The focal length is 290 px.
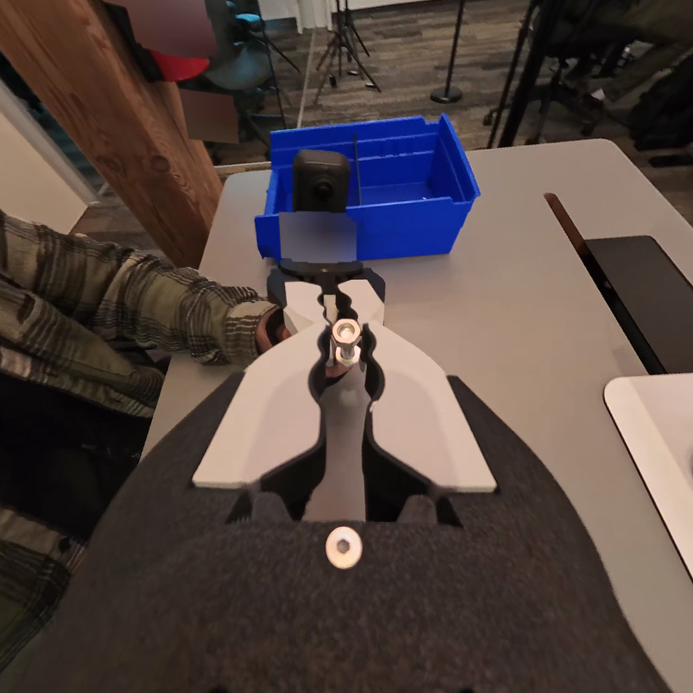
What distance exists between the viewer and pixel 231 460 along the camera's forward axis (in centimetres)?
6.7

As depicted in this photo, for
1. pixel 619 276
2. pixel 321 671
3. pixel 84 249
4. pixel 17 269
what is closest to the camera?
pixel 321 671

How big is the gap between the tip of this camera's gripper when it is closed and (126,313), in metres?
0.344

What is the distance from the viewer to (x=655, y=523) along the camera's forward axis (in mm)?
262

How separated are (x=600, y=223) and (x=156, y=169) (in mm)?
827

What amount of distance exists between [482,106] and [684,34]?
3.377ft

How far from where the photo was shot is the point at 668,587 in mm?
240

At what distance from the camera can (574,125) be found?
1942 millimetres

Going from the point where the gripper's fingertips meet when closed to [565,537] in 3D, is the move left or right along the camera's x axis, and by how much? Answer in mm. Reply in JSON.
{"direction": "right", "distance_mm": 41}

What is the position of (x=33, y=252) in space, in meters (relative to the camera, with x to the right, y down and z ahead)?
(-0.325, -0.097, 0.301)

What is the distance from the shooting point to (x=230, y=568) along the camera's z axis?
0.046 metres

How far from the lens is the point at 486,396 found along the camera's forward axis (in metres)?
0.332

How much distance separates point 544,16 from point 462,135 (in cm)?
132.7

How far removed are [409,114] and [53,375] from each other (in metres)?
2.747

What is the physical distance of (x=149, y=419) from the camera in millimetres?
426

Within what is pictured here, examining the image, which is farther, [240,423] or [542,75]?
[542,75]

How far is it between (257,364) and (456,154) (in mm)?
457

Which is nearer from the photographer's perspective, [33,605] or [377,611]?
[377,611]

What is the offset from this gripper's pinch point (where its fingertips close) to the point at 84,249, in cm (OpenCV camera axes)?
(-30.2, -10.2, 19.2)

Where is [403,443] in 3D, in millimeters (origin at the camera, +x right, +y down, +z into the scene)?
(14, 24, 72)

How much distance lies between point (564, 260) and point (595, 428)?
0.247 meters

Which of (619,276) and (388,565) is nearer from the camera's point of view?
(388,565)

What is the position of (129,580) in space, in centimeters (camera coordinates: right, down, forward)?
(-3.6, 3.9, 4.8)

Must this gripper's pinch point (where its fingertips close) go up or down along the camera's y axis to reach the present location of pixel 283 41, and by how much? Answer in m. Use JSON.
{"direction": "up", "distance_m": 3.399}

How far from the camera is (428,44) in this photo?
2.889 metres

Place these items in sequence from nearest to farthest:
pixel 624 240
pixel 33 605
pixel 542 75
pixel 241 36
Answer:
pixel 33 605 → pixel 624 240 → pixel 241 36 → pixel 542 75

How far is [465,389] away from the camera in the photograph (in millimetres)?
90
